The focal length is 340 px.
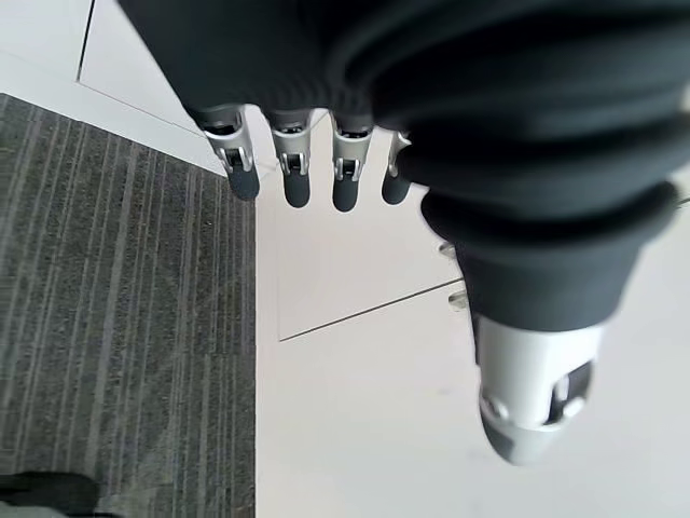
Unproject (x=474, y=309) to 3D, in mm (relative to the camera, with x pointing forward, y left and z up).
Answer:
(70, -26, -7)

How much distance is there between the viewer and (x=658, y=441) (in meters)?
0.240

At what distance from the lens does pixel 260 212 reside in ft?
2.714

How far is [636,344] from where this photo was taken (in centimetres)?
26.0

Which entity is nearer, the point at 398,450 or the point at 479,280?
the point at 479,280

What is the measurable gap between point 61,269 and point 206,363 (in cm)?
27.2

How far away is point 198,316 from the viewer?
2.118 ft

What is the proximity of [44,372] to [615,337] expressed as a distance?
687 millimetres

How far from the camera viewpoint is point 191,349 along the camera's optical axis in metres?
0.617

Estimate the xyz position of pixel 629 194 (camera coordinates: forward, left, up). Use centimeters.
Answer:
(4.7, -3.9, 1.2)

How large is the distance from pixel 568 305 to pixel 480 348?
0.070 ft

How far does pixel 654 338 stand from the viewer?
9.92 inches

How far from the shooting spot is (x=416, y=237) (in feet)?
1.451

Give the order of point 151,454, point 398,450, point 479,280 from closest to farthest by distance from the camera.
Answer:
point 479,280 < point 398,450 < point 151,454

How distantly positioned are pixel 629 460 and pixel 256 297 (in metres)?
0.659

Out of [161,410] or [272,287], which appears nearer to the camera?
[161,410]

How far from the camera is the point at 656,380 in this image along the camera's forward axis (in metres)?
0.247

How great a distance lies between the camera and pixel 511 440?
7.8 cm

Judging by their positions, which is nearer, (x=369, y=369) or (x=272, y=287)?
(x=369, y=369)

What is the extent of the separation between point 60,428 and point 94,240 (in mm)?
298

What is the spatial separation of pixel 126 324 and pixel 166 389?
128 mm

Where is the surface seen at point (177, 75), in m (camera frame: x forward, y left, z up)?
(0.073, 0.038, 0.044)

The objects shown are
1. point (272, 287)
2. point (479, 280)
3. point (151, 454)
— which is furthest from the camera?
point (272, 287)
